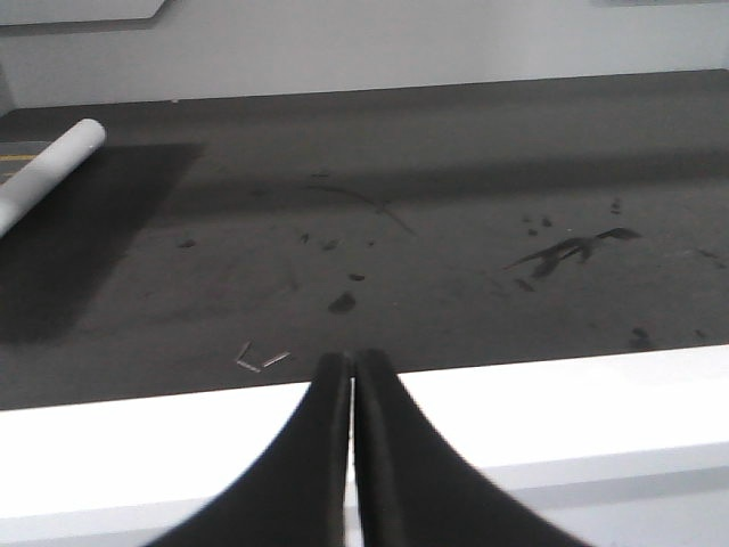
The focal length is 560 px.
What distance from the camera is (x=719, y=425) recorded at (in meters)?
0.278

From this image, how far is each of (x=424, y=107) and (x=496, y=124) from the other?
0.130 m

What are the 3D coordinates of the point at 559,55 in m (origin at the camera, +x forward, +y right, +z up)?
(0.976, 0.362, 0.334)

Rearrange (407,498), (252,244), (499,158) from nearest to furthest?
(407,498) → (252,244) → (499,158)

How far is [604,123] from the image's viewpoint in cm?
75.6

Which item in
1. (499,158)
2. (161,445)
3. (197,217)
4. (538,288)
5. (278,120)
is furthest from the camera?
(278,120)

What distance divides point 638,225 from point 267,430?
1.263ft

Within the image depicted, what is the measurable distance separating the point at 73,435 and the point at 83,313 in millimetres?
143

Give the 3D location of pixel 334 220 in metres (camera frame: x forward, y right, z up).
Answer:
(0.526, -0.015, 0.026)

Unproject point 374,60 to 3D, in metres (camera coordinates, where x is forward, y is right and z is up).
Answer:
(0.946, 0.040, 0.315)

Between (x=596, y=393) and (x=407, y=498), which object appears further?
(x=596, y=393)

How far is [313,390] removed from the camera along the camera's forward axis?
9.8 cm

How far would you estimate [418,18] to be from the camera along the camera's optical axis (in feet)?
3.021

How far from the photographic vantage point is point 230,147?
0.725 m

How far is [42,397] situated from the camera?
333 mm

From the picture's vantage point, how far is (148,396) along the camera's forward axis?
1.086ft

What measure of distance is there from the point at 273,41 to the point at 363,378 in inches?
35.47

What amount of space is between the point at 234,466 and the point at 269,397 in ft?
0.145

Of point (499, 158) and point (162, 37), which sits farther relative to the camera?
point (162, 37)

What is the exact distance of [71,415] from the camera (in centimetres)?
29.4

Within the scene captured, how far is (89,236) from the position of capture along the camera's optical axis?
0.512m

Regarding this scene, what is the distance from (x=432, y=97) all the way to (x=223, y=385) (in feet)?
2.263

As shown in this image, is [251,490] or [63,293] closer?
[251,490]
